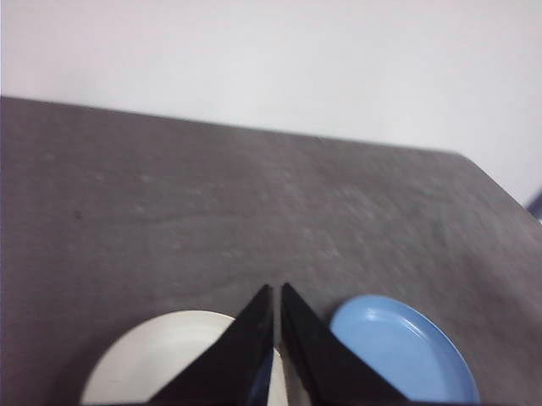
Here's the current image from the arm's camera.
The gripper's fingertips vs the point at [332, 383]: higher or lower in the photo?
higher

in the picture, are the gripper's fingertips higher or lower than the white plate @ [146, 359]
higher

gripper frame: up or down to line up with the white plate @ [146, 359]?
down

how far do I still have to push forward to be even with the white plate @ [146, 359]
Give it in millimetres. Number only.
207

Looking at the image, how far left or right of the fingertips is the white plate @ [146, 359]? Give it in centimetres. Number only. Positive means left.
13.4

